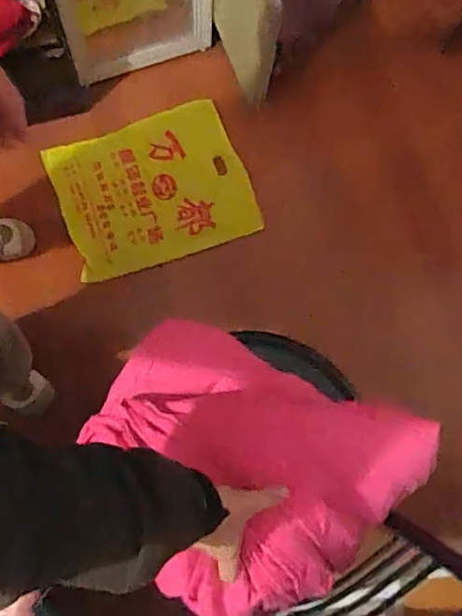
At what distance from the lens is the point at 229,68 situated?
4.575ft

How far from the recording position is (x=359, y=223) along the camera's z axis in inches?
68.63

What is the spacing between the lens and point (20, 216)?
1265mm

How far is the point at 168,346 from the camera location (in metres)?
0.83

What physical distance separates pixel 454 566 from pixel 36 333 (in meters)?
1.14

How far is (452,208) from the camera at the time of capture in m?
1.69

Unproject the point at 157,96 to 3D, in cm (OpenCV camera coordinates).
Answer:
(-19.7, -56.5, 140.1)

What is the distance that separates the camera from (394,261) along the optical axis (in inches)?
66.74

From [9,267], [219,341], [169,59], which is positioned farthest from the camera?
[169,59]

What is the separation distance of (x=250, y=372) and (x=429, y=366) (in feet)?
2.98

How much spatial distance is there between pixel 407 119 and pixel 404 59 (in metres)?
0.17

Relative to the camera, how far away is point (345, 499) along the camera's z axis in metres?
0.66

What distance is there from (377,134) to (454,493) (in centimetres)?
105.6

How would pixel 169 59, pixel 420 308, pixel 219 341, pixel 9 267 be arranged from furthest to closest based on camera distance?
pixel 420 308 → pixel 169 59 → pixel 9 267 → pixel 219 341

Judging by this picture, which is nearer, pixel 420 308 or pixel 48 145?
pixel 48 145

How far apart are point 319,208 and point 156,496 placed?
142.2cm

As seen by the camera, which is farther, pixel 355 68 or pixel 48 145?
pixel 355 68

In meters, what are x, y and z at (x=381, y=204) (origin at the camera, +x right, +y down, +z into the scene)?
(0.458, -0.323, 1.732)

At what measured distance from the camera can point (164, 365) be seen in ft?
2.66

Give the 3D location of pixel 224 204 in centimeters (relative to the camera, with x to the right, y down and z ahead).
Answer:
(-2.0, -25.3, 131.5)

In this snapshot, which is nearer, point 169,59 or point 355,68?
point 169,59

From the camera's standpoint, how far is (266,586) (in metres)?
0.60

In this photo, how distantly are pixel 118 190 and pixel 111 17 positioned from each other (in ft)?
1.95
